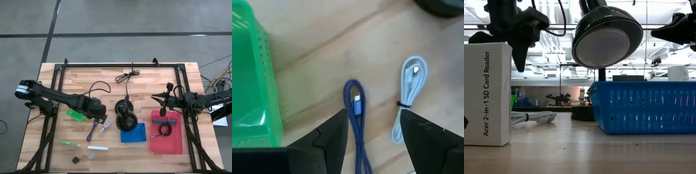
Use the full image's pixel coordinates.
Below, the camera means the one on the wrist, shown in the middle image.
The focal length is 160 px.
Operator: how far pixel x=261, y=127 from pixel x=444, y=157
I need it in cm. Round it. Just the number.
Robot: 20
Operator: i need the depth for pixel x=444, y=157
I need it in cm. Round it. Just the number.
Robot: 6
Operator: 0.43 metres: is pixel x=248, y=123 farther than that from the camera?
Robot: no
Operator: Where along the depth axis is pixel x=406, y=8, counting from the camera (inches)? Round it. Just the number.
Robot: 7
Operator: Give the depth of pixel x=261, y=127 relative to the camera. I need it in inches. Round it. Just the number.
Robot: 8
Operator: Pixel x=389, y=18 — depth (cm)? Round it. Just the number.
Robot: 19
